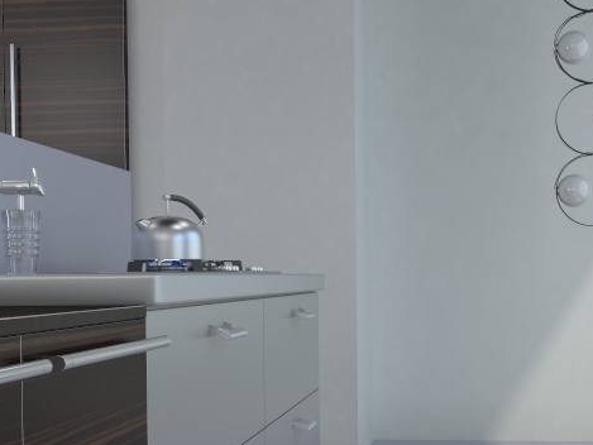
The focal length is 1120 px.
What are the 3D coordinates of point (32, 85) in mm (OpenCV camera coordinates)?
(-1274, -657, 5520)

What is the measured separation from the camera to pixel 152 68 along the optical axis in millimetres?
5494

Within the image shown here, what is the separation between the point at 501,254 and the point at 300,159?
4.48ft

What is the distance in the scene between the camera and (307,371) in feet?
12.5

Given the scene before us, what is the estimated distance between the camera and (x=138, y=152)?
549 centimetres

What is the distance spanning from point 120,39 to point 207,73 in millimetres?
445

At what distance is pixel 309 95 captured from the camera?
5.37m

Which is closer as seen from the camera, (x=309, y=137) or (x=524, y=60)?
(x=309, y=137)

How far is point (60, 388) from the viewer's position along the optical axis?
60.2 inches

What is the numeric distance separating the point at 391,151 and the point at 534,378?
4.79 ft

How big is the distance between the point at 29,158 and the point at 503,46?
3.47m

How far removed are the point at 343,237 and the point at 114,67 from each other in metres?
1.36

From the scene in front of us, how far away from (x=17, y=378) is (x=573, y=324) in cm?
505

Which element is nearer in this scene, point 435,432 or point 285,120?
point 285,120

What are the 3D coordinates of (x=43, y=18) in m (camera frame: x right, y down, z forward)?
(-1.21, -0.98, 5.53)

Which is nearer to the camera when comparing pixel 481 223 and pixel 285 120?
pixel 285 120

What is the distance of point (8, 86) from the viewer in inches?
218

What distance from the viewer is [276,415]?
3.18 m

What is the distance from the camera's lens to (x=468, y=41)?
6.13 m

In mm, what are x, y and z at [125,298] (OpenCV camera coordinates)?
(-295, 133, 1945)

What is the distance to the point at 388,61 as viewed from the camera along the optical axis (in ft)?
20.3
